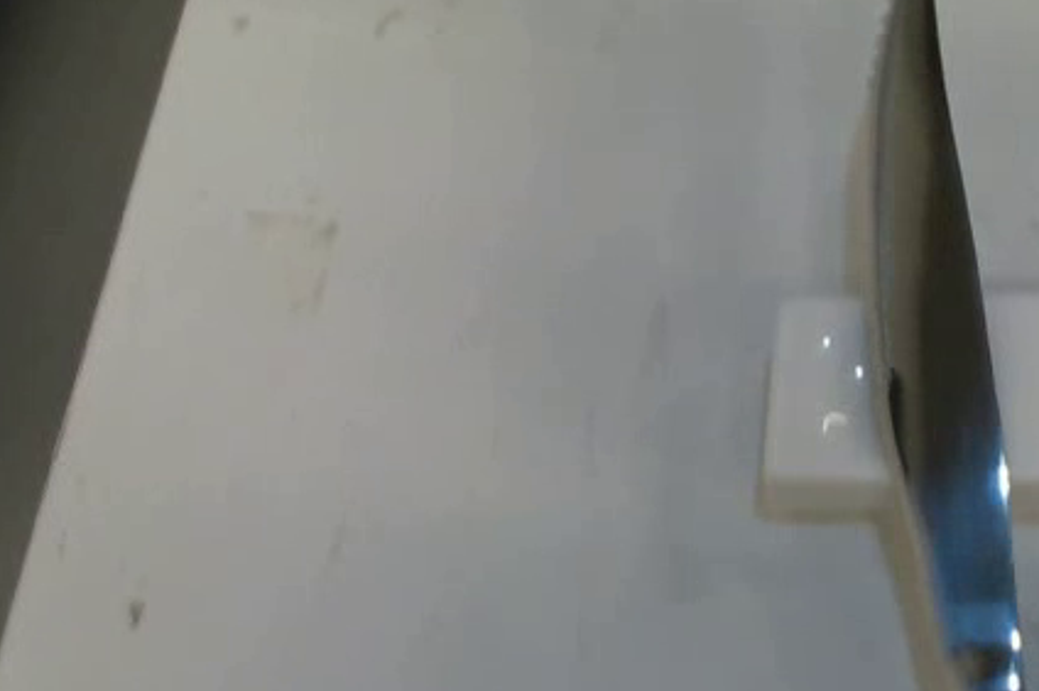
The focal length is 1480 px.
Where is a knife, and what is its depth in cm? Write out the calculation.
Pixel: (925, 309)
Opposite edges: (902, 508), (1008, 492)
Size in pixels = √((1008 - 902)² + (508 - 492)²) = 107 px
True size ≈ 1.7 cm
Distance from the camera = focal length · true size / size in pixels = 1480 · 1.7 / 107 = 23.5 cm
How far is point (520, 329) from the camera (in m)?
0.272
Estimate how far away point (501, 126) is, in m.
0.285
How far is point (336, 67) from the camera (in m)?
0.297
